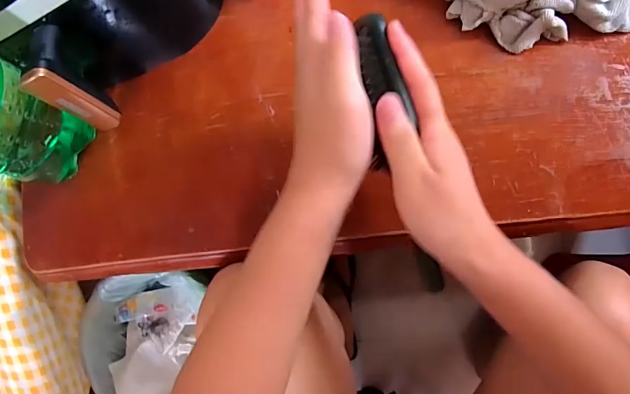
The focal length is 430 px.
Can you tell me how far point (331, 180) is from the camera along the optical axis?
250 mm

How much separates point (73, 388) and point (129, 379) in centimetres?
9.3

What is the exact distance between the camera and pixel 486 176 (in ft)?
1.14

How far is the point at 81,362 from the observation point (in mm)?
560

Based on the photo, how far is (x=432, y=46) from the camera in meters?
0.37

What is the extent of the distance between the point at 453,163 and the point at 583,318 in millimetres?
138

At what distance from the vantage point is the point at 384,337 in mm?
742

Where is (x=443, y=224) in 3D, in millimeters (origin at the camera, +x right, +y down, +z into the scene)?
(76, 15, 248)

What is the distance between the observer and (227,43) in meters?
0.41

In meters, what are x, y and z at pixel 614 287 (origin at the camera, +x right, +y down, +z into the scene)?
(0.256, 0.070, 0.299)

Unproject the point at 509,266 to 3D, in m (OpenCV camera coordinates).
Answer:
(0.119, 0.040, 0.242)

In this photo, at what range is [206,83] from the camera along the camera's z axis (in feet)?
1.31

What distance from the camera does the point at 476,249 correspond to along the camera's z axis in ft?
0.80

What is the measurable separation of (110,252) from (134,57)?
0.20 meters

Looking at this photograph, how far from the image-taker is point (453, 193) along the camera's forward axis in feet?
0.80

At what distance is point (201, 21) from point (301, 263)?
28.0 centimetres
